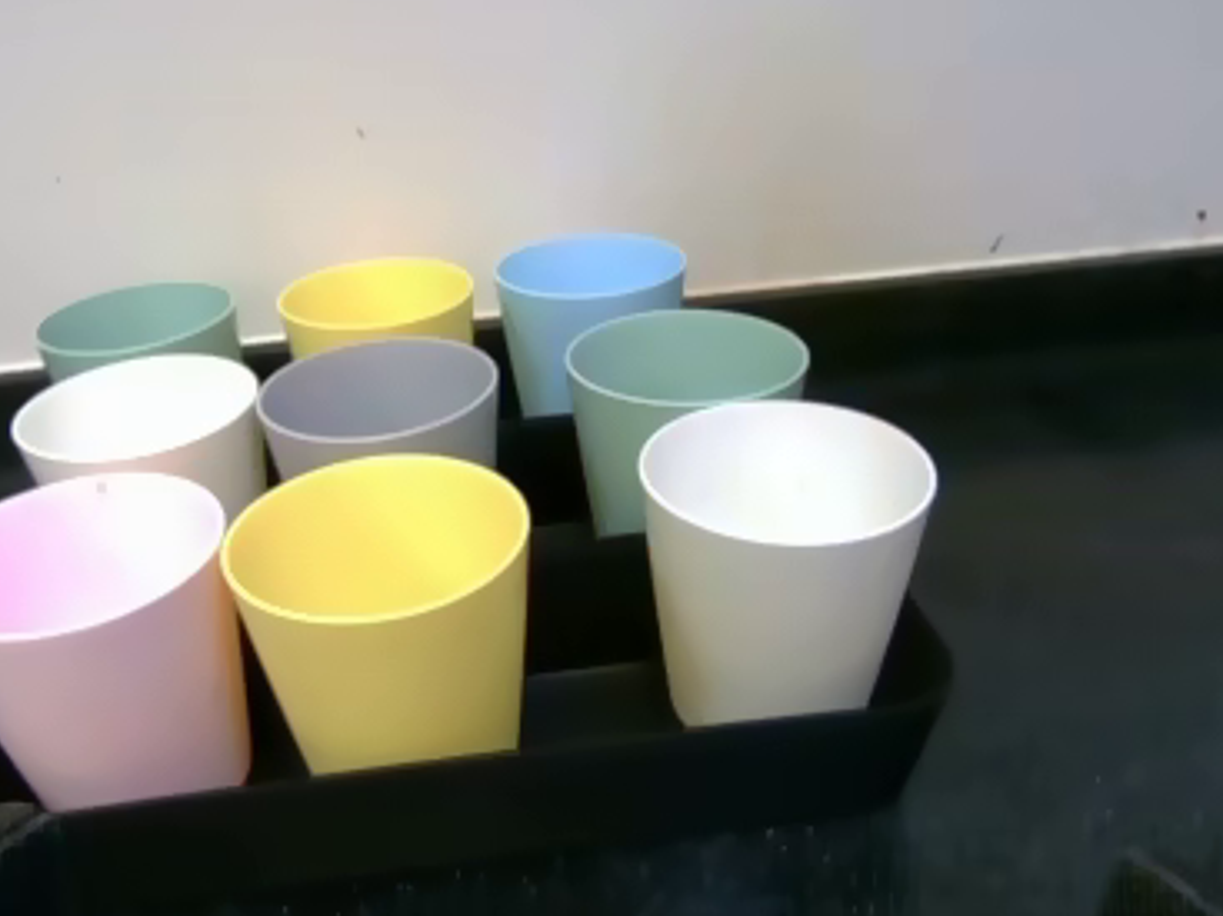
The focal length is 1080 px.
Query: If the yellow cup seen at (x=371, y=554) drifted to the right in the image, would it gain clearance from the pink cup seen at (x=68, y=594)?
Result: Yes.
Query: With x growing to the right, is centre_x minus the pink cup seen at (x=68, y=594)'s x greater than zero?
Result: Yes.
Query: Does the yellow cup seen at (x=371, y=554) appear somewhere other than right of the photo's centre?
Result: Yes.
